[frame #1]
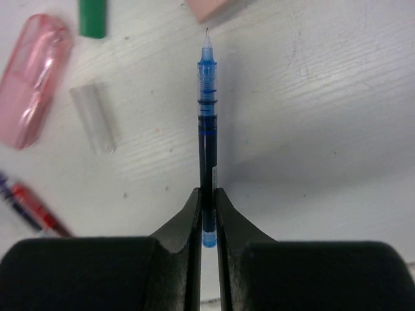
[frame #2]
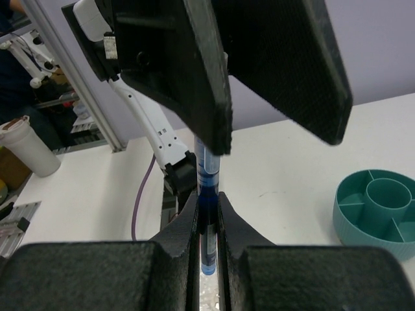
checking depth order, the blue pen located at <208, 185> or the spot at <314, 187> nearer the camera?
the blue pen located at <208, 185>
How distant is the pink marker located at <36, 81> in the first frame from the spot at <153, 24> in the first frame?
around 2.8 inches
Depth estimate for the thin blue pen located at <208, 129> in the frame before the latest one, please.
around 4.9 inches
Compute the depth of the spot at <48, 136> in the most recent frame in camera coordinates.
around 54.6 inches
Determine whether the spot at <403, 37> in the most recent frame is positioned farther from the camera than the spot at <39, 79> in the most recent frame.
no
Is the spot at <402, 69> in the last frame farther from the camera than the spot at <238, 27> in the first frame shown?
yes
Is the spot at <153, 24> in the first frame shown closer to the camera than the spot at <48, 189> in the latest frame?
yes
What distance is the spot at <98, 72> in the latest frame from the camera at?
around 17.2 inches
